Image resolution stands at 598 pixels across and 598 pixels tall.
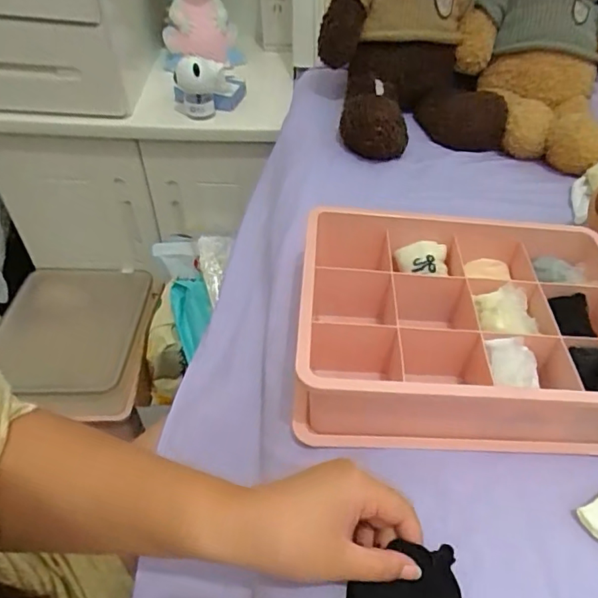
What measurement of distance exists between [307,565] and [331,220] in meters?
0.328

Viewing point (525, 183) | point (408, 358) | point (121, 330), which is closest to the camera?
point (408, 358)

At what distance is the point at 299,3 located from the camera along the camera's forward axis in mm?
958

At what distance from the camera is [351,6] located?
0.757m

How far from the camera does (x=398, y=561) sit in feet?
1.005

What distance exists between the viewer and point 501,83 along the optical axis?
802 mm

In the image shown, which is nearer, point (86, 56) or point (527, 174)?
point (527, 174)

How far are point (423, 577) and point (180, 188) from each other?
0.776 meters

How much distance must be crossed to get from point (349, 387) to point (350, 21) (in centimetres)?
63.1

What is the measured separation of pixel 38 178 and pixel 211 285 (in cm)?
34.2

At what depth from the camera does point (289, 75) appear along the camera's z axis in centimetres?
101.7

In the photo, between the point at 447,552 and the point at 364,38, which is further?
the point at 364,38

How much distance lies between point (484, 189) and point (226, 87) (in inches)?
17.69

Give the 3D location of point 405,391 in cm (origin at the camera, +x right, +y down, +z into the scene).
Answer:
(7.5, 6.4, 34.8)

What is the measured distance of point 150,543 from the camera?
0.321 meters

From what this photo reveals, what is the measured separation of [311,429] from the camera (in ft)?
1.332

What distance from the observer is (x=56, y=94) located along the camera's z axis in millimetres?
834

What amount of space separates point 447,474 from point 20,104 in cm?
81.3

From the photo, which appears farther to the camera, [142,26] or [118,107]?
[142,26]

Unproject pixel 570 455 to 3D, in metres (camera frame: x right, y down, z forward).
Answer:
(0.222, 0.128, 0.392)

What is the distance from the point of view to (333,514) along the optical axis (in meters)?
0.296

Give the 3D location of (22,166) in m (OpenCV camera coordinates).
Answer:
(-0.439, -0.212, 0.929)

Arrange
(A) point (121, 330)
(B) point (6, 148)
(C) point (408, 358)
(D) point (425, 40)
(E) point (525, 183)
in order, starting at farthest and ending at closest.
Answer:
(A) point (121, 330)
(B) point (6, 148)
(D) point (425, 40)
(E) point (525, 183)
(C) point (408, 358)
